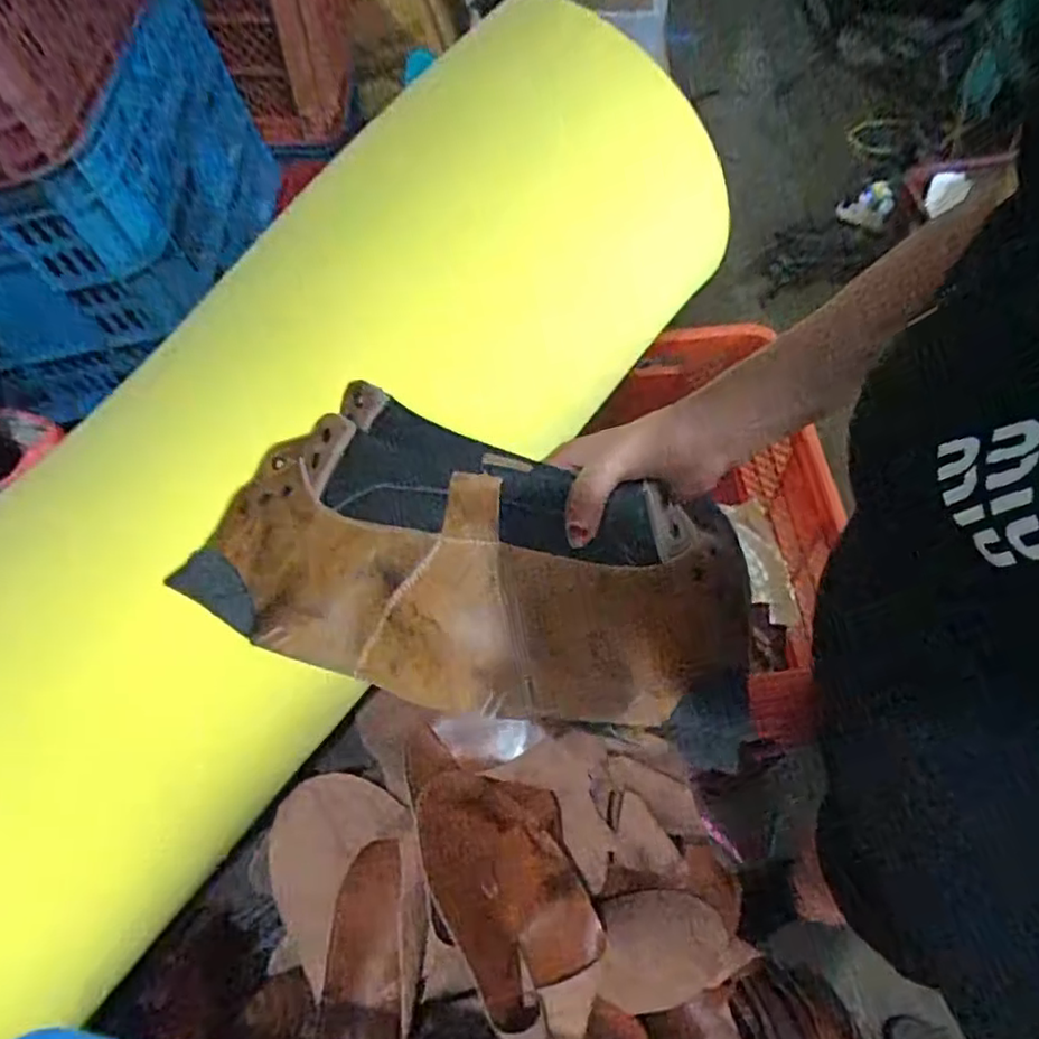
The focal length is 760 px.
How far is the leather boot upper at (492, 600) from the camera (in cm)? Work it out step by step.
Opposite edges: (183, 563), (739, 754)
True span ≈ 34.2 cm
Span in the image = sqrt((739 - 183)^2 + (754 - 563)^2) = 588 px
Distance from the camera = focal length * true span / span in the image = 760 * 34.2 / 588 = 44.2 cm
